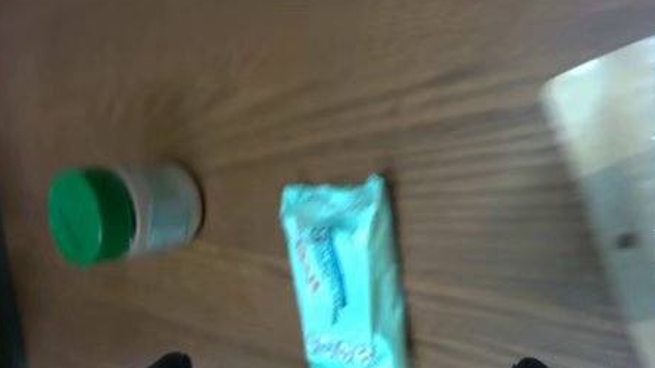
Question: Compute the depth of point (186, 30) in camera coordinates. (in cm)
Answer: approx. 37.4 cm

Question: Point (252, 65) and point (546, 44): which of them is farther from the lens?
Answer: point (252, 65)

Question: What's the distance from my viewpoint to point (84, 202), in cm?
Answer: approx. 32.0 cm

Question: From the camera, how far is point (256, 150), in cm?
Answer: approx. 34.3 cm

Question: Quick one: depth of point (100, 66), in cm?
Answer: approx. 44.3 cm

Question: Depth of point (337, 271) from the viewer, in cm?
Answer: approx. 27.9 cm

